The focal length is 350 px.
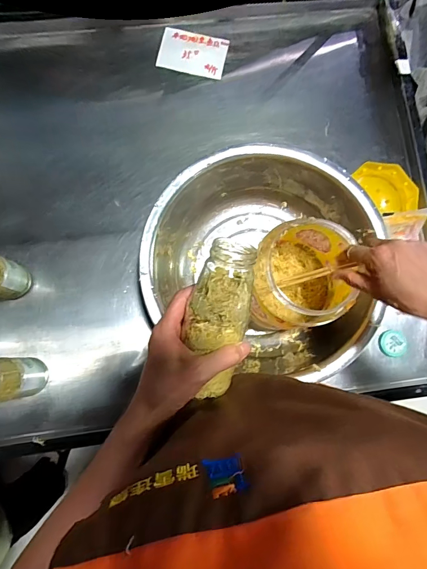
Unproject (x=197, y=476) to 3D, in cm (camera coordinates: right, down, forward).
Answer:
(-0.9, 10.7, 19.6)

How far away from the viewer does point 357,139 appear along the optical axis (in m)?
0.716

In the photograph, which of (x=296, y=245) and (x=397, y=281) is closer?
(x=397, y=281)

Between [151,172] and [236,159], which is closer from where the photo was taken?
[236,159]

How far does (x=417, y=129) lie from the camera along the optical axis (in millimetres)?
680

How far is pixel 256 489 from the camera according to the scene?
7.28 inches

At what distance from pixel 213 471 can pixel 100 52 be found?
0.780m

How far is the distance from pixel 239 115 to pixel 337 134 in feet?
0.660

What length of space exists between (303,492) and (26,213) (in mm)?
640

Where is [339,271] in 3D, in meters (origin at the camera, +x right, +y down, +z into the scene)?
(0.158, -0.016, 0.438)

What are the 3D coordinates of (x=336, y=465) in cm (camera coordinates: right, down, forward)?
(6.6, 9.8, 18.9)

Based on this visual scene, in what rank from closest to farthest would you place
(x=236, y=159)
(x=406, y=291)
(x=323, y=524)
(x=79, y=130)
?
(x=323, y=524)
(x=406, y=291)
(x=236, y=159)
(x=79, y=130)

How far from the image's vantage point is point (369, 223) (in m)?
0.574

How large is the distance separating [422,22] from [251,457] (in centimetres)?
132.2

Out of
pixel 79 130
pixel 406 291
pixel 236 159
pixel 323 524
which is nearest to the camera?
pixel 323 524

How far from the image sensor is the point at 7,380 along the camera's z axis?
497mm

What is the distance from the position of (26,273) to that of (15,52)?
0.462 m

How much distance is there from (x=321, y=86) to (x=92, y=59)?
1.506 feet

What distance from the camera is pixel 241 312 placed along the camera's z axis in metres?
0.336

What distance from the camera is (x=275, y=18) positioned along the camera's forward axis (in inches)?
28.85

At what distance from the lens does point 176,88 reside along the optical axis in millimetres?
701

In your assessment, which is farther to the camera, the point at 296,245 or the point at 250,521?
the point at 296,245

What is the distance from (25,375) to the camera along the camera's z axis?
540 mm
